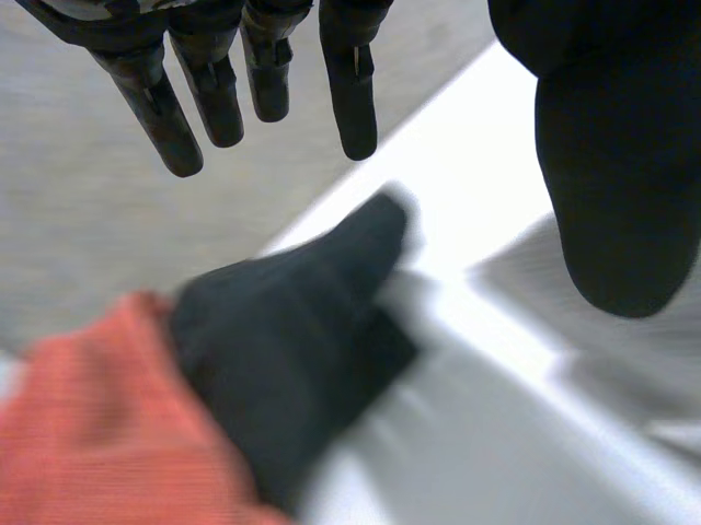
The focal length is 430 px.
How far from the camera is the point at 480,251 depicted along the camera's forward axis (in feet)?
1.025

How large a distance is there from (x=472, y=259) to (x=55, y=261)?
21.41 inches

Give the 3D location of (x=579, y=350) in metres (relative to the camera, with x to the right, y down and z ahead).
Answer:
(0.111, 0.041, 0.208)

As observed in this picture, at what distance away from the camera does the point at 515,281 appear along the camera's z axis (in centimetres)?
26.7

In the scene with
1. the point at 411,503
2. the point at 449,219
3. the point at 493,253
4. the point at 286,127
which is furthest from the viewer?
the point at 286,127

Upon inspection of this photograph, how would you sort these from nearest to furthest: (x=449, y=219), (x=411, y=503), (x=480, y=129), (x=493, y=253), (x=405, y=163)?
(x=411, y=503) < (x=493, y=253) < (x=449, y=219) < (x=480, y=129) < (x=405, y=163)

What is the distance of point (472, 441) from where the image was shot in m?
0.210

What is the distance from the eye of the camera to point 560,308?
0.232 m

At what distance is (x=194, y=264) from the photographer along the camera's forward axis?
0.632m

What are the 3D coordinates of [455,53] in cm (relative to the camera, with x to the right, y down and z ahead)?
(16.9, -35.0, 70.0)

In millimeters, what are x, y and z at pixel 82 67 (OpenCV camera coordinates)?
(-330, -245, 523)

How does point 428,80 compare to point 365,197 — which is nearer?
point 365,197

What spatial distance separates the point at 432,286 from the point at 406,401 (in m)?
0.095

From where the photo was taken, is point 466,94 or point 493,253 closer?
point 493,253

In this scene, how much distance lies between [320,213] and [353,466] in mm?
424

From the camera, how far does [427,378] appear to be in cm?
25.4

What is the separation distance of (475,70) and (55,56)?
0.567 m

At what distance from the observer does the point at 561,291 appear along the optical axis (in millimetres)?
240

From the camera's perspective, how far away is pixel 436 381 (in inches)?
9.80

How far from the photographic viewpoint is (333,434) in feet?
0.862

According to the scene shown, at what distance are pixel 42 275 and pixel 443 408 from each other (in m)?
0.570

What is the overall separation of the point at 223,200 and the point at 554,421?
54.1 cm
